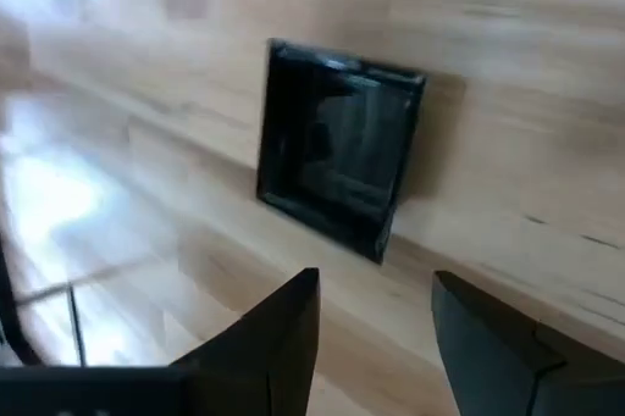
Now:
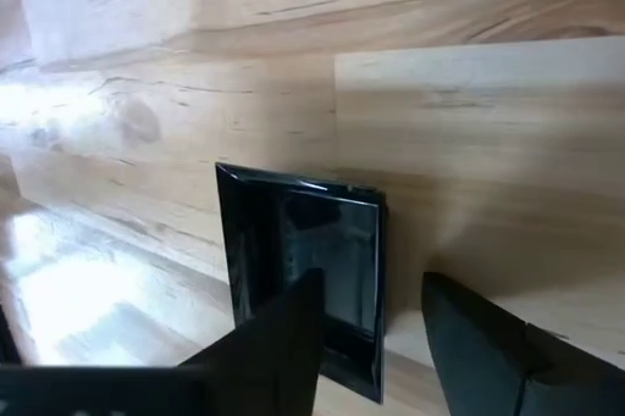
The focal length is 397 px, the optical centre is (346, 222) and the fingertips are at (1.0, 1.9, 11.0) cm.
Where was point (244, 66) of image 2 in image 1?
out of view
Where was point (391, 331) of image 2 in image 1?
[398, 215]
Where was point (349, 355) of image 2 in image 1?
[359, 231]
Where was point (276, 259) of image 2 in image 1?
[303, 143]
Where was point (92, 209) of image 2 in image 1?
[112, 84]
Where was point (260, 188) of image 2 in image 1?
[303, 69]
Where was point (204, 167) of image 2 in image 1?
[246, 49]
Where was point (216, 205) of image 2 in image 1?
[257, 84]
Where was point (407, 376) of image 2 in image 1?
[404, 256]
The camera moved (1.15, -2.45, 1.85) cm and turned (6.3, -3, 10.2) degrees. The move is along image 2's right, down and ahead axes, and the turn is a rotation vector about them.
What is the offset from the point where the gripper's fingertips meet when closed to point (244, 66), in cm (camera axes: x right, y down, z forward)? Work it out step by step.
Match in image 1: out of view, so can't triangulate
Depth by eye ≈ 12.5 cm
Right of the camera = (x - centre x) · depth / focal length = (244 - 346) · 12.5 / 397 = -3.2 cm
Down from the camera = (y - centre y) · depth / focal length = (66 - 222) · 12.5 / 397 = -4.9 cm
From the fingertips = (right, down, depth) - fingertips = (-3.2, -4.9, 12.5) - (1.0, 1.9, 11.0) = (-4.2, -6.8, 1.5) cm
Between the fingers? no
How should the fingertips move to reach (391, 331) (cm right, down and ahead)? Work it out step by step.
Match in image 1: (398, 215)
Lens distortion: small
With the camera's turn undone = (398, 215) rotated by (-6.3, 3, -10.2) degrees = (421, 248)
Disparity in y = 248 - 331 = -83 px
Pixels from centre = 248 - 222 = 26 px
Depth = (focal length · move down - pixels from centre · move ahead) / disparity = (397 · (-2.45) - 26 · 1.85) / (-83) = (-972.65 - 48.1) / (-83) = -1020.75 / (-83) = 12.3 cm
Right of the camera = (x - centre x) · depth / focal length = (391 - 346) · 12.3 / 397 = 1.4 cm
Down from the camera = (y - centre y) · depth / focal length = (331 - 222) · 12.3 / 397 = 3.4 cm
From the fingertips = (right, down, depth) - fingertips = (1.4, 3.4, 12.3) - (1.0, 1.9, 11.0) = (0.4, 1.5, 1.3) cm
Between the fingers? no
